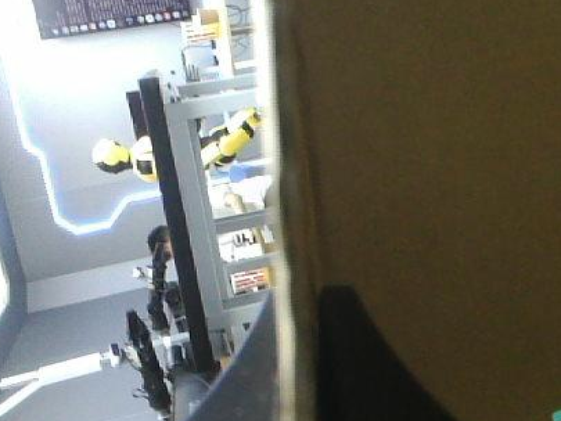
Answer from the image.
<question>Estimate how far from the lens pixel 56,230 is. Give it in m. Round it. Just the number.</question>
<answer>4.72</answer>
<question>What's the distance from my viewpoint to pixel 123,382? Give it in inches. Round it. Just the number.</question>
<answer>149</answer>
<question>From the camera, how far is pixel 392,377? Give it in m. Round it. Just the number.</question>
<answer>0.09</answer>
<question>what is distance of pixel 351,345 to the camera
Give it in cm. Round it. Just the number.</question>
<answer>10</answer>
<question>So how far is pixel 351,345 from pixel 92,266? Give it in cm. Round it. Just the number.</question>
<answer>490</answer>
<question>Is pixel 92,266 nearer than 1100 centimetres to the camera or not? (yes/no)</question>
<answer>Yes.</answer>
